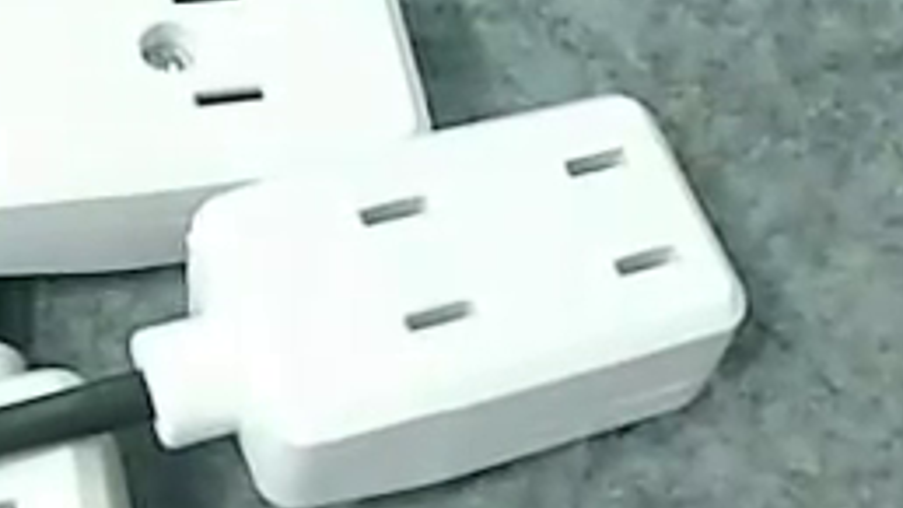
For my lab report, what is the width of the outlets (mm)? Tell me briefly. Measured across, the outlets comes to 34 mm.
Give me the longest visible dimension of the outlets. (Unit: mm) Tell me briefly. The true length of the outlets, not its pixel size, is 57 mm.
Checking: how far is the outlets from my camera right now (mm)? Tell me briefly. From the lens, the outlets is about 152 mm away.
